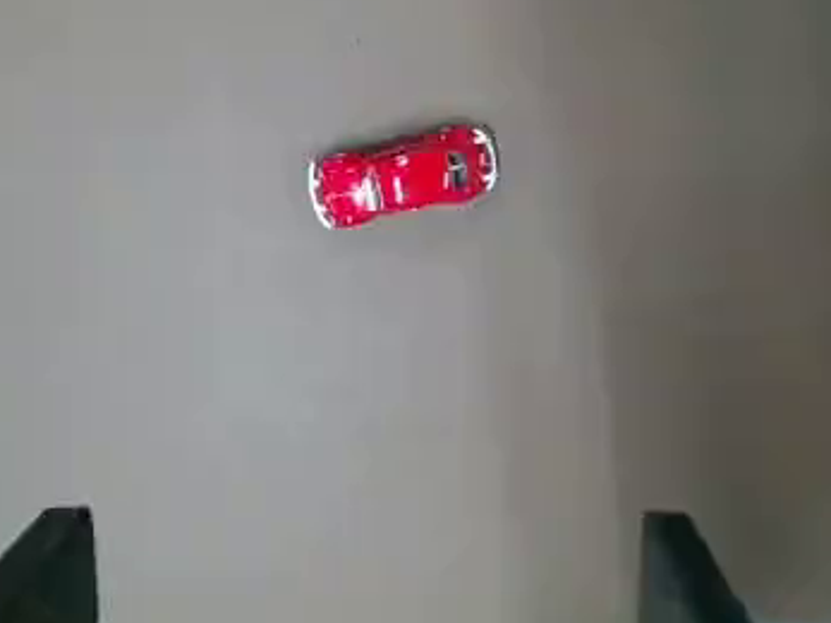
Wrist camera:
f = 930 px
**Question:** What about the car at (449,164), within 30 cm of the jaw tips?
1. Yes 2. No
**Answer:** 2.

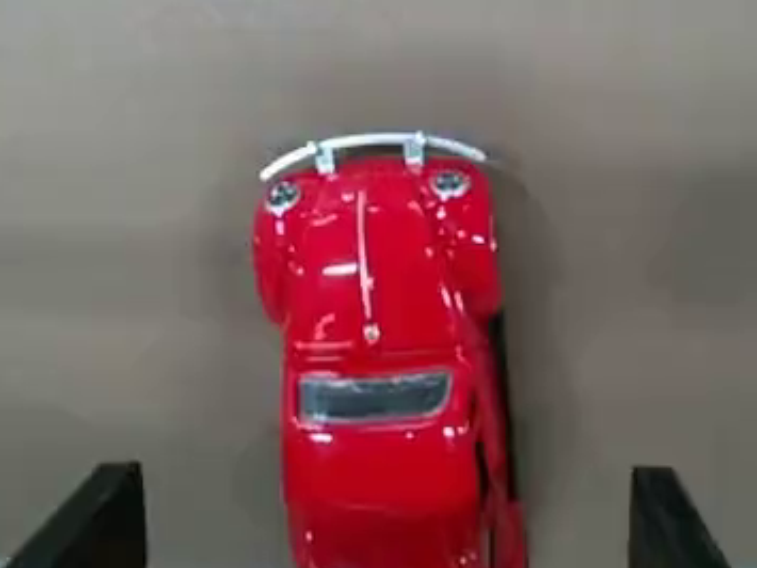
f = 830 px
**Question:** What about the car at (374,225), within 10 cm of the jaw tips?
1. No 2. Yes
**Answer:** 2.

